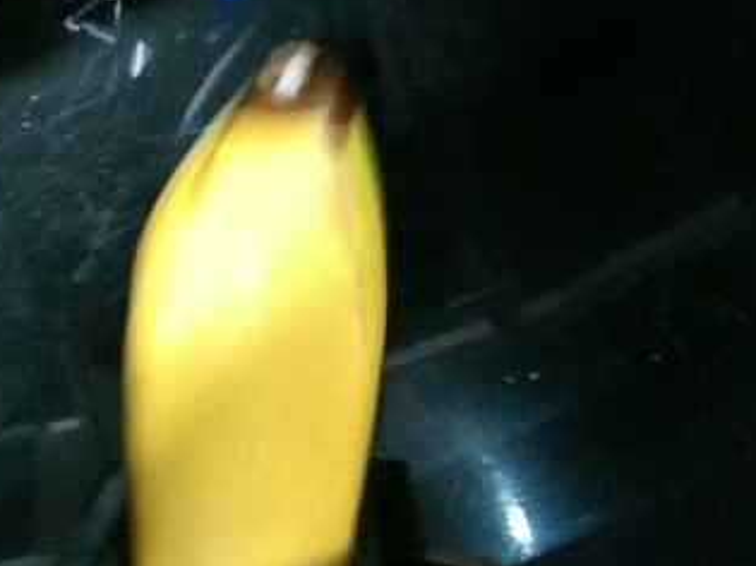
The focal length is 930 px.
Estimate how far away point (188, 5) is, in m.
0.149
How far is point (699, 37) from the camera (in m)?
0.157
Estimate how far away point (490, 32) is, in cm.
15.4
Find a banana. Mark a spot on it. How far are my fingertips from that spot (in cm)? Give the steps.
Where the fingertips would meet: pixel (258, 515), depth ≈ 16.4 cm
Banana: pixel (253, 351), depth ≈ 12.3 cm
Forward = object depth - fingertip depth = 12.3 - 16.4 = -4.1 cm
Right of the fingertips ≈ 0.2 cm
Down from the fingertips ≈ -3.7 cm
Total distance = √(forward² + right² + down²) = √((-4.1)² + 0.2² + (-3.7)²) = 5.5 cm
